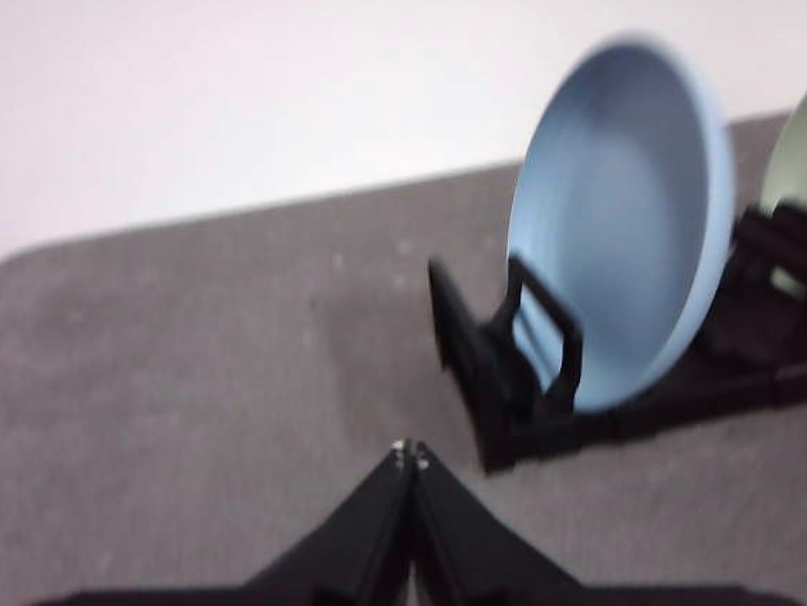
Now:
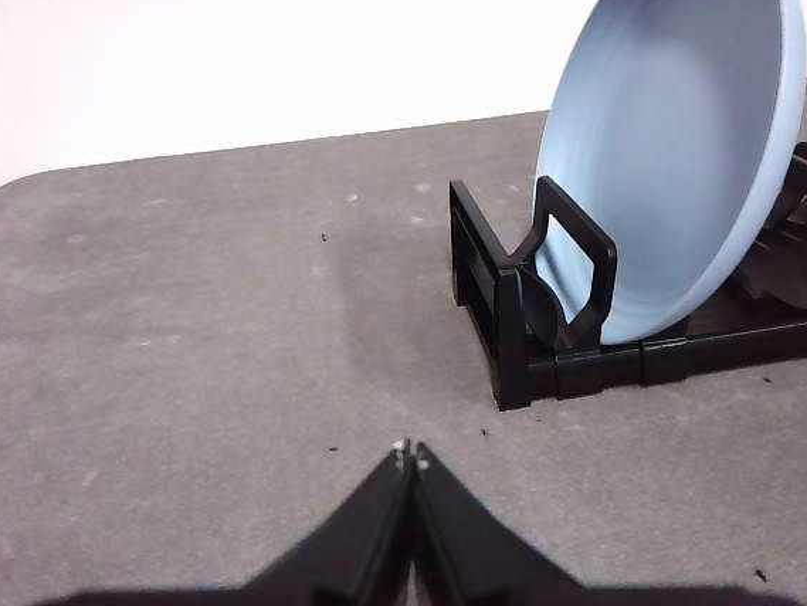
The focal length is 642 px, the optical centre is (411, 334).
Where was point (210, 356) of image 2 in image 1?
[212, 433]
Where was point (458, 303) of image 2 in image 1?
[443, 368]
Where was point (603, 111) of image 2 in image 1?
[566, 187]
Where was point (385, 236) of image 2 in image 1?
[371, 300]
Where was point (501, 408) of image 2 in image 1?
[487, 472]
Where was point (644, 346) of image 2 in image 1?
[616, 410]
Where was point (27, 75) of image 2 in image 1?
[20, 155]
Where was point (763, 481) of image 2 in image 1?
[728, 535]
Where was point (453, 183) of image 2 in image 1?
[431, 260]
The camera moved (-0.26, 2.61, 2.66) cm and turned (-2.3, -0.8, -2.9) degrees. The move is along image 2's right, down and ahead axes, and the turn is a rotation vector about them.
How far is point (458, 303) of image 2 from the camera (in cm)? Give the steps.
In image 1: (443, 368)
Lens distortion: small
With the camera's turn undone = (443, 368) rotated by (2.3, 0.8, 2.9) degrees = (451, 344)
Parallax in y = 344 − 303 = 41 px
Pixels from centre = 344 − 334 = 10 px
Depth = (focal length × move down − pixels from centre × move ahead) / parallax = (642 × 2.61 − 10 × 2.66) / 41 = (1675.62 − 26.6) / 41 = 1649.02 / 41 = 40.2 cm
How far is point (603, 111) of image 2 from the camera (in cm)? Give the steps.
In image 1: (566, 187)
Lens distortion: small
With the camera's turn undone = (566, 187) rotated by (2.3, 0.8, 2.9) degrees = (585, 167)
Parallax in y = 167 − 111 = 56 px
Pixels from centre = 167 − 334 = -167 px
Depth = (focal length × move down − pixels from centre × move ahead) / parallax = (642 × 2.61 − (-167) × 2.66) / 56 = (1675.62 − (-444.22)) / 56 = 2119.84 / 56 = 37.9 cm
